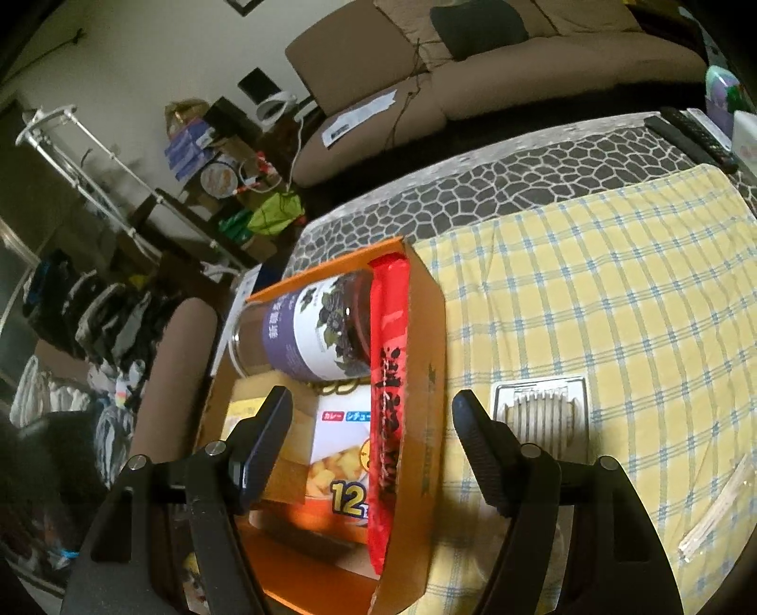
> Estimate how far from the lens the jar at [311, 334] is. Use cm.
It's roughly 23 cm from the lens.
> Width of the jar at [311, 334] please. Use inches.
Around 3 in across.
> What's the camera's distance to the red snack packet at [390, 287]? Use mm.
Close to 217 mm.
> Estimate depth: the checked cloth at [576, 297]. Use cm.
21 cm or so.
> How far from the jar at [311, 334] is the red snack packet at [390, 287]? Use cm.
Straight line: 7 cm.
